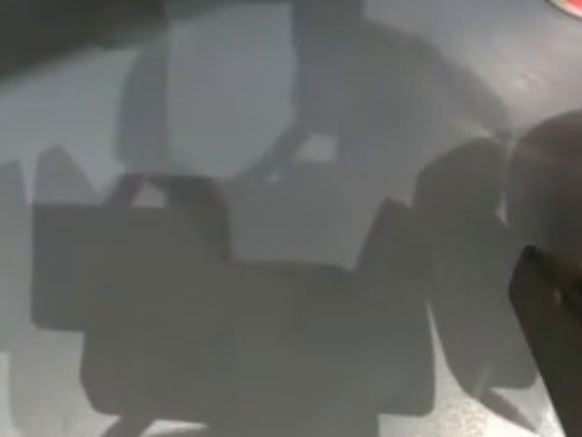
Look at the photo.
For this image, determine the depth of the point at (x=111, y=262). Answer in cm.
18.0 cm.
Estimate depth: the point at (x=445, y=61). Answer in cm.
18.6 cm.
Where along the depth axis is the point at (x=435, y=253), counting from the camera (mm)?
181 mm.
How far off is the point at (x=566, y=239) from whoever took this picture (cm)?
18.0 cm.
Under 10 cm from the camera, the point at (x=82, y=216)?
No.
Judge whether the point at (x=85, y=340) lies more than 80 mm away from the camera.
Yes.
